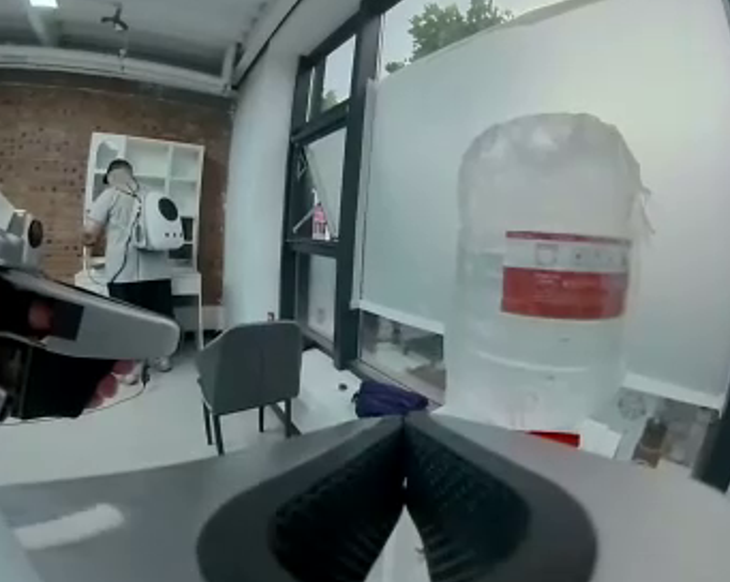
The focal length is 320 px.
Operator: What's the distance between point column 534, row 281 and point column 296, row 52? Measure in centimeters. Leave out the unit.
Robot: 273.6
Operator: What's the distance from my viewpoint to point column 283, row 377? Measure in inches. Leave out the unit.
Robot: 53.1
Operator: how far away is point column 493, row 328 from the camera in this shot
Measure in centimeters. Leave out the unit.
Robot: 37.9
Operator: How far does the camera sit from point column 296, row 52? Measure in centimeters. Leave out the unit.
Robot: 217.1
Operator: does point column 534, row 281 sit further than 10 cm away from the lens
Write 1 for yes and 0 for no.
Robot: 1
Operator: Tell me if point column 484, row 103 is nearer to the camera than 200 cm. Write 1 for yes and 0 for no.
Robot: 1
